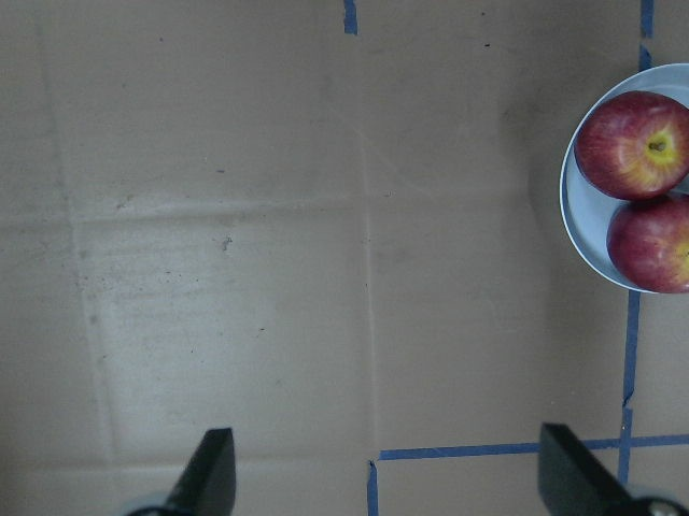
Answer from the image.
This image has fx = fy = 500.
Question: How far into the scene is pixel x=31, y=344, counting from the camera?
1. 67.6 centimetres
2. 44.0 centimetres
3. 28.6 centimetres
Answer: 2.

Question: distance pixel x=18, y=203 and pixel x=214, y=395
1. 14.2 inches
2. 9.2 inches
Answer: 2.

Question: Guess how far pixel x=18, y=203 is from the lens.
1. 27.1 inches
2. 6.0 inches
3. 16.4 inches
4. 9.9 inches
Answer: 3.

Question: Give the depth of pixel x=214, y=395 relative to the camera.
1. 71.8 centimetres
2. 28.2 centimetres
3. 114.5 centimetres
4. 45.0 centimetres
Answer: 4.

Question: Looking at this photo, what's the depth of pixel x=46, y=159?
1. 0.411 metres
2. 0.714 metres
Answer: 1.

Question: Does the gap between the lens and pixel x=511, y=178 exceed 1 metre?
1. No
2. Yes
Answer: 1.

